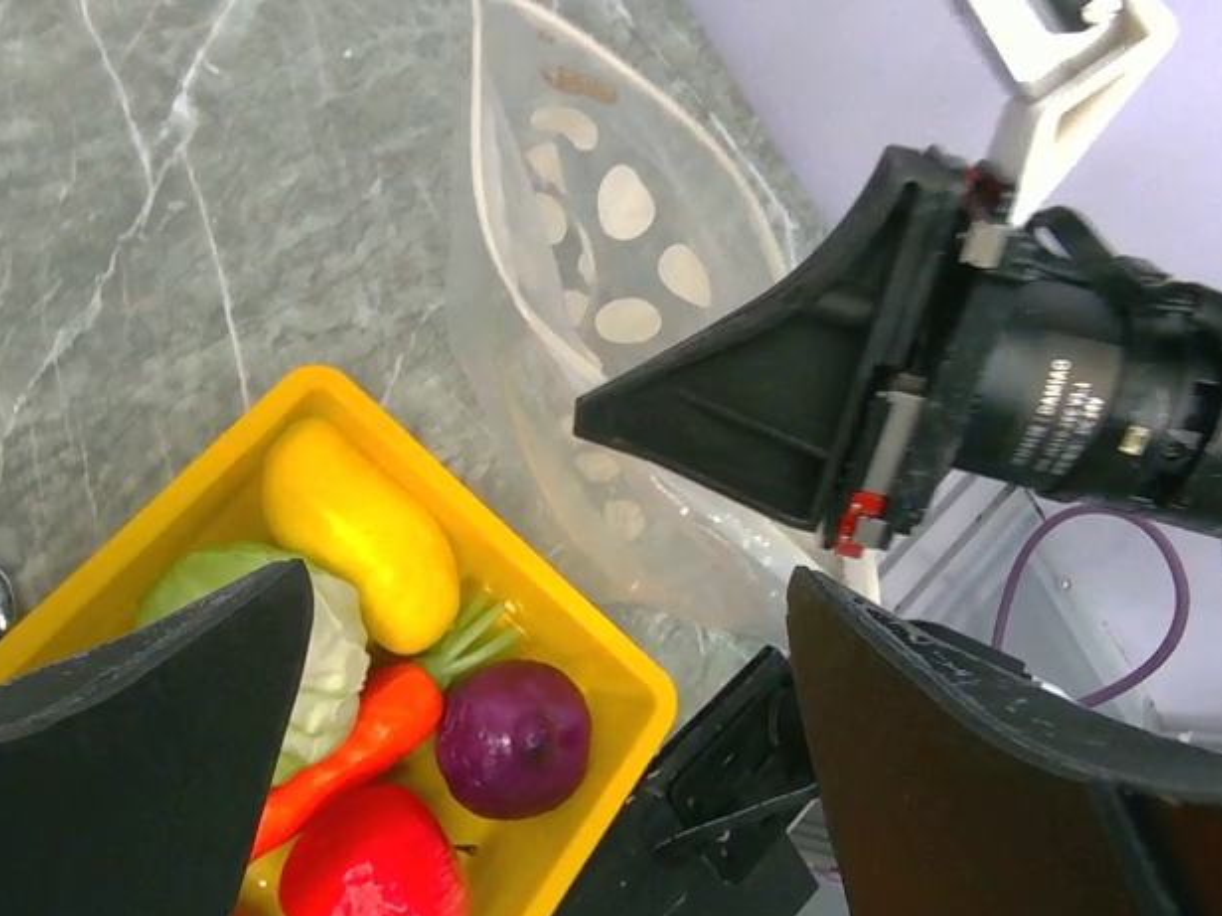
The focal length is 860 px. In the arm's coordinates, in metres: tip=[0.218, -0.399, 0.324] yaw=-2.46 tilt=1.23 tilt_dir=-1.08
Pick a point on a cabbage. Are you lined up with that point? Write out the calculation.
Cabbage: at (318, 740)
Spot straight below the gripper: (277, 681)
Offset right in the image ≈ 0.008 m
Offset up in the image ≈ -0.026 m
Image right, in the arm's axes = (cos(yaw), sin(yaw)) = (cos(-2.46), sin(-2.46)) = (-0.777, -0.630)
Image up, in the arm's axes = (-sin(yaw), cos(yaw)) = (0.630, -0.777)
Move = offset right · image right + offset up · image up = 0.008 · (-0.777, -0.630) + (-0.026) · (0.630, -0.777) = (-0.023, 0.015) m
Goal = tip + move = (0.218, -0.399) + (-0.023, 0.015) = (0.195, -0.384) m
Distance to move = √((-0.023)² + 0.015²) = 0.027 m
Lined up (within 0.02 m)? 0.027 ≥ 0.02, so no
